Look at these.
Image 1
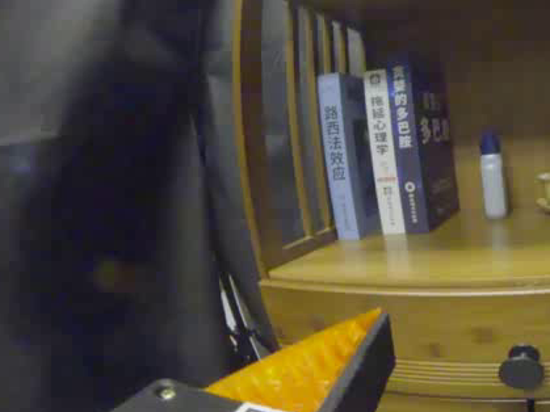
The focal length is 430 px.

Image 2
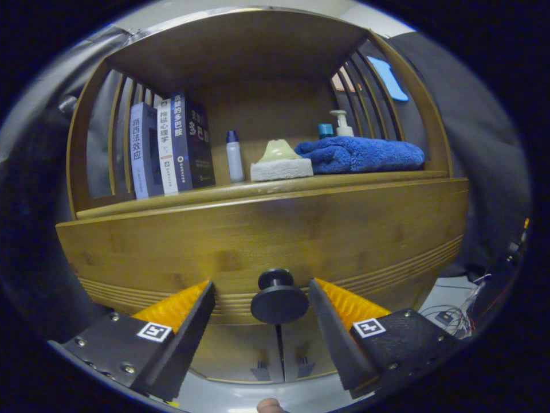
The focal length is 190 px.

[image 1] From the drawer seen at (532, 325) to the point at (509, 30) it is 52.6 centimeters.
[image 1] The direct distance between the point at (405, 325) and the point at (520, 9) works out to 56.3 centimeters.
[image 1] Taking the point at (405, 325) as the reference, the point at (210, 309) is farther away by 44.2 centimeters.
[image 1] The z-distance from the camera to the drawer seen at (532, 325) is 30.0 centimeters.
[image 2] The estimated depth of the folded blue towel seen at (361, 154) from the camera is 19.0 centimeters.
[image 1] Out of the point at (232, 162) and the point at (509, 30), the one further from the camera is the point at (232, 162).
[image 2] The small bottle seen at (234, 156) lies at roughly 39.2 centimeters from the camera.
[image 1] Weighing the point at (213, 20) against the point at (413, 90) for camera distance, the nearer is the point at (413, 90).
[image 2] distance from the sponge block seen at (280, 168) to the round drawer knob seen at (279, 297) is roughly 13.9 centimeters
